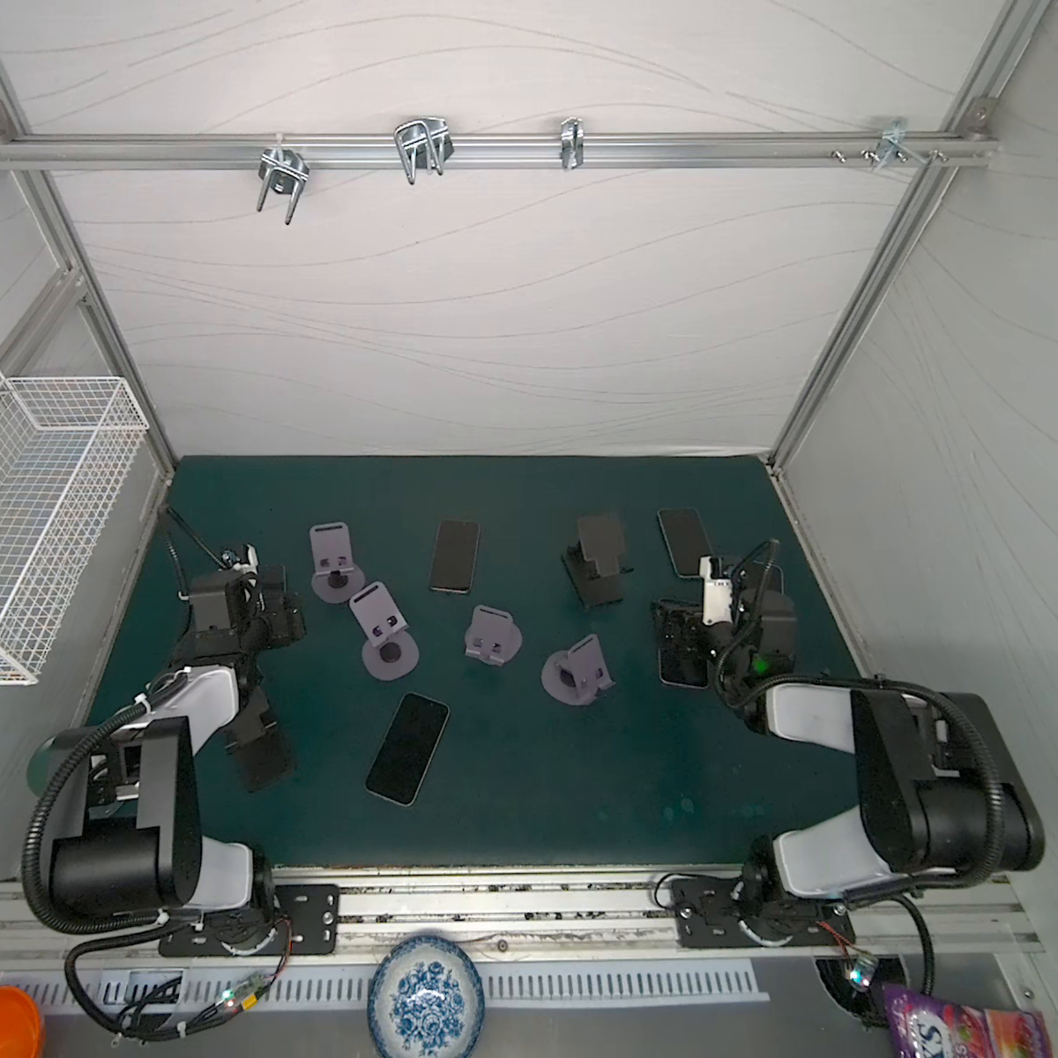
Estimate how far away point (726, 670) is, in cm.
76.3
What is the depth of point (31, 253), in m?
0.882
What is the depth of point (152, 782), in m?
0.452
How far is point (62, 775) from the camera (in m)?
0.431
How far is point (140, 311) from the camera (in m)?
1.023
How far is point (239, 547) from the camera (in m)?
0.833
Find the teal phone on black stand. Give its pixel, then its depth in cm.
(278, 610), 84.6 cm
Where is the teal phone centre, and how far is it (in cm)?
(398, 773), 88.0 cm
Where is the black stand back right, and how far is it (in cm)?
(595, 569), 99.2 cm
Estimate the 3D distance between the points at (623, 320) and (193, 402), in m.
0.753
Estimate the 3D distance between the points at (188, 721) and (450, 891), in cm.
46.8
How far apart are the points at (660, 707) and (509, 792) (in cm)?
26.1
